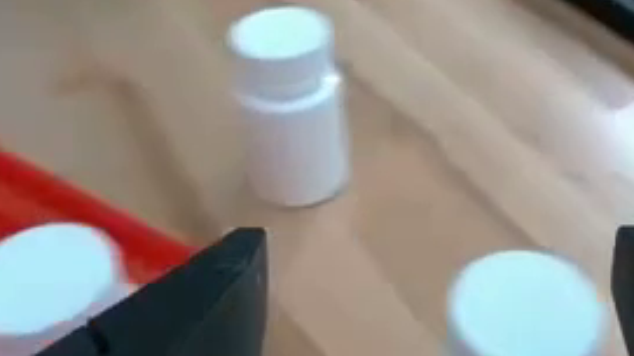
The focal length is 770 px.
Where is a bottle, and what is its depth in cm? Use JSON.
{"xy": [288, 85], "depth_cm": 27.0}
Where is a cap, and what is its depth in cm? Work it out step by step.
Position in the image: (522, 298)
Edge pixels: (450, 331), (602, 331)
Size in pixels = 602 - 450 = 152 px
True size ≈ 3.4 cm
Distance from the camera = focal length × true size / size in pixels = 770 × 3.4 / 152 = 17.2 cm
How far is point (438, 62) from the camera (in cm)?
38.4
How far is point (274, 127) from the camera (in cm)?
28.0
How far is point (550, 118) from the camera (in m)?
0.35
